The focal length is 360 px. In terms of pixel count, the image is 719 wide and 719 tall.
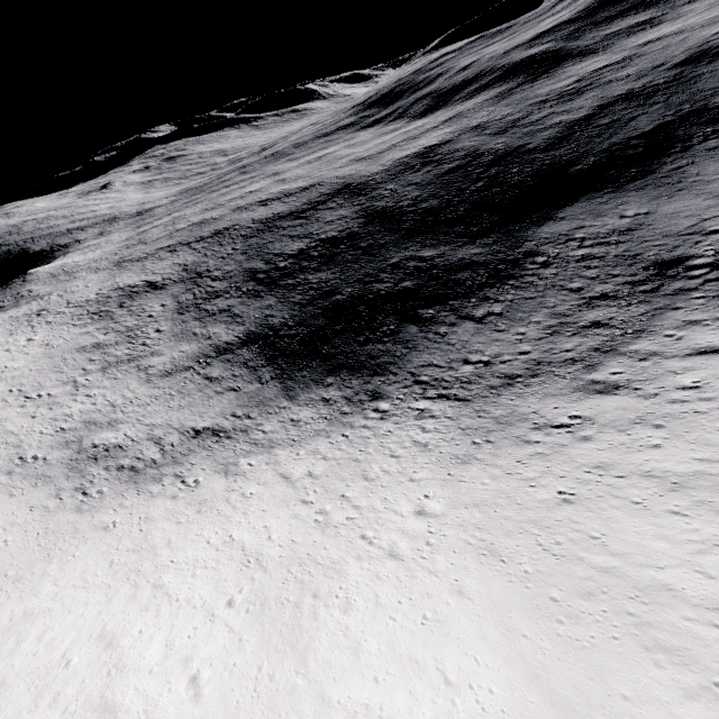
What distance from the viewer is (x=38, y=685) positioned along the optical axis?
16.1 m

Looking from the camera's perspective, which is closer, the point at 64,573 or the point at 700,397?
the point at 700,397

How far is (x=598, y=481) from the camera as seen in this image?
1839 cm

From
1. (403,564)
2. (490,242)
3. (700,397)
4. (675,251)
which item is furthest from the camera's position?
(490,242)

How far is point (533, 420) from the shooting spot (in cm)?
2397

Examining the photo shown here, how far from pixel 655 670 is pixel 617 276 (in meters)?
28.8

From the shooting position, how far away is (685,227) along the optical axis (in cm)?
3089

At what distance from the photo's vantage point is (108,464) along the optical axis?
32188 mm

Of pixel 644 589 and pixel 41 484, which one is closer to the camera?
pixel 644 589

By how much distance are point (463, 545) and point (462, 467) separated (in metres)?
5.90

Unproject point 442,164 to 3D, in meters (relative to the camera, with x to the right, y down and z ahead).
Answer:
(14.80, -34.94, 64.44)

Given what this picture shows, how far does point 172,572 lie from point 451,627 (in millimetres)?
16709

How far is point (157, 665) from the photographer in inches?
619

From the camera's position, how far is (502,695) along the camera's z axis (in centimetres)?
1153

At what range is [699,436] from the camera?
708 inches

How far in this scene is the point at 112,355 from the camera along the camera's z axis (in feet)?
154

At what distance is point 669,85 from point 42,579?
8539 centimetres

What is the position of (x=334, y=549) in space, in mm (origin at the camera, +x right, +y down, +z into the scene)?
(-1399, 10536, 19891)

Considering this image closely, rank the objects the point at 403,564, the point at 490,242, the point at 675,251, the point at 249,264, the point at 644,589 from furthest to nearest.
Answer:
the point at 249,264 > the point at 490,242 > the point at 675,251 > the point at 403,564 > the point at 644,589

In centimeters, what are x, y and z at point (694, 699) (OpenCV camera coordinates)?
(955, 967, 1023)

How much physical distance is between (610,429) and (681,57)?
68.5 metres

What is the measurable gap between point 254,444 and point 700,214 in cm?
4419

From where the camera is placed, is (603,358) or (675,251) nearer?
(603,358)
